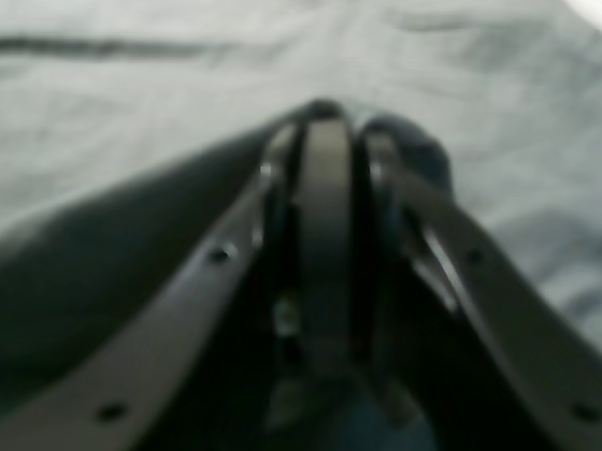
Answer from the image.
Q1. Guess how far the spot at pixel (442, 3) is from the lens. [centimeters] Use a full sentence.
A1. The camera sees the spot at pixel (442, 3) at a depth of 35.2 centimeters.

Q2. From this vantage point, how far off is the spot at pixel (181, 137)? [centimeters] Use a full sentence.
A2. The distance between the lens and the spot at pixel (181, 137) is 27.7 centimeters.

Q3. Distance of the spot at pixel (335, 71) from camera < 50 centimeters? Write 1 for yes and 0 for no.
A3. 1

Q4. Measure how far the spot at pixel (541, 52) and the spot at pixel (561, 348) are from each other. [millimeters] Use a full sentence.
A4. The straight-line distance between the spot at pixel (541, 52) and the spot at pixel (561, 348) is 295 millimeters.

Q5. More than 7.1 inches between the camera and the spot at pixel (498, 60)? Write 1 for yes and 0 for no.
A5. 1

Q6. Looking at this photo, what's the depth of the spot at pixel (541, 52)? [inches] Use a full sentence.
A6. The depth of the spot at pixel (541, 52) is 12.5 inches.

